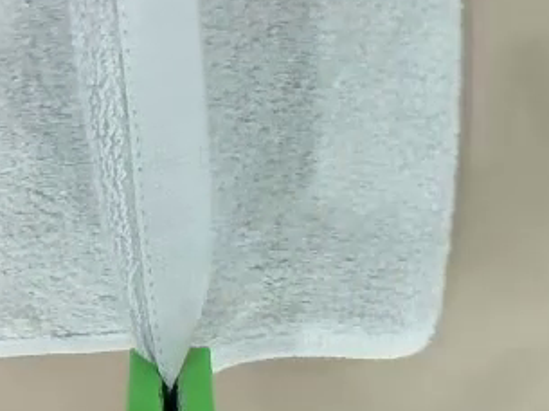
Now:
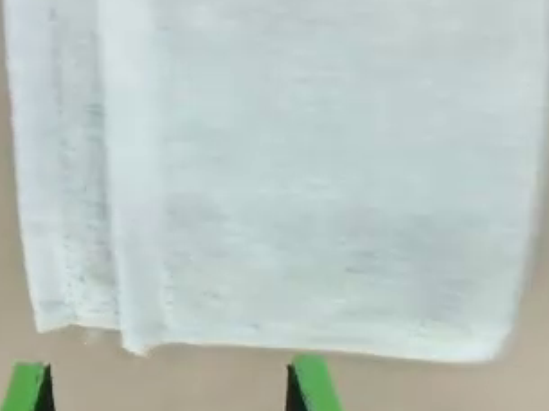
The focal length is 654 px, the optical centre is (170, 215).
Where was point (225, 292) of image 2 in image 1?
[93, 308]
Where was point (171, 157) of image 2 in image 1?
[10, 165]
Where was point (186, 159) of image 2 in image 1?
[26, 165]
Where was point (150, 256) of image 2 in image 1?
[3, 277]
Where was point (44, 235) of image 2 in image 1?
out of view
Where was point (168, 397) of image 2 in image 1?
out of view
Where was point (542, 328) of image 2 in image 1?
[464, 314]
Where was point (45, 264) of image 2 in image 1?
out of view
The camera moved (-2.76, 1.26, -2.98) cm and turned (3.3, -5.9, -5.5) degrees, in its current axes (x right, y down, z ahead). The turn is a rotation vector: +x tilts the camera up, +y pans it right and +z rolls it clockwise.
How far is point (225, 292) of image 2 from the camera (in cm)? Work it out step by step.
Match in image 1: (93, 308)
Lens distortion: small
With the camera's turn undone = (93, 308) rotated by (-3.3, 5.9, 5.5) degrees = (150, 341)
Shift in x = 150 − 225 = -75 px
Pixels from centre = 150 − 170 = -20 px
Depth = (focal length × move right − pixels from centre × move ahead) ÷ shift = (654 × (-2.76) − (-20) × (-2.98)) ÷ (-75) = (-1805.04 − 59.6) ÷ (-75) = -1864.64 ÷ (-75) = 24.9 cm
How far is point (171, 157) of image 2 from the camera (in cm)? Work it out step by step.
Match in image 1: (10, 165)
Lens distortion: small
With the camera's turn undone = (10, 165) rotated by (-3.3, 5.9, 5.5) degrees = (84, 192)
Shift in x = 84 − 171 = -87 px
Pixels from centre = 84 − 170 = -86 px
Depth = (focal length × move right − pixels from centre × move ahead) ÷ shift = (654 × (-2.76) − (-86) × (-2.98)) ÷ (-87) = (-1805.04 − 256.28) ÷ (-87) = -2061.32 ÷ (-87) = 23.7 cm
